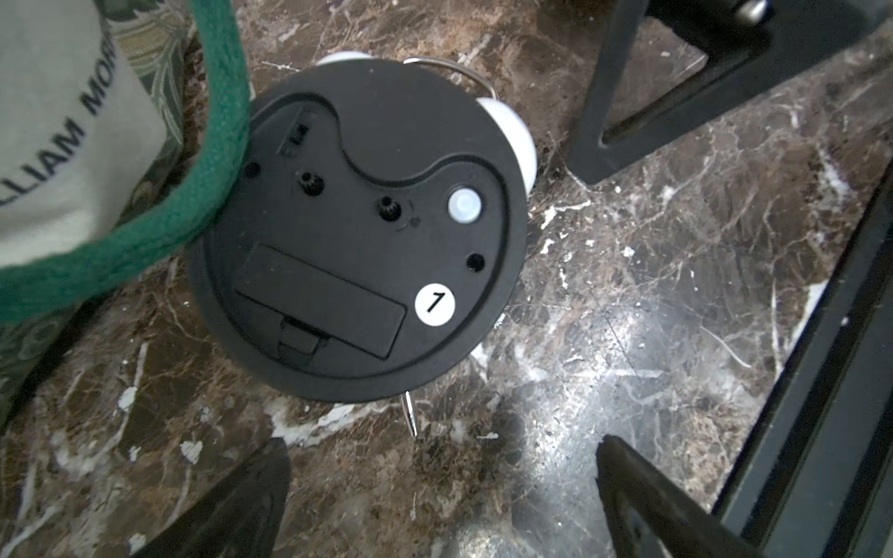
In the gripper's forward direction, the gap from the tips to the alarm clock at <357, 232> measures 4.0 cm.
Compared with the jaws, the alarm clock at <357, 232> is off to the left.
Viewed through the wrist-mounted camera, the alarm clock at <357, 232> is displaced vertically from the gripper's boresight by 5.3 cm up.
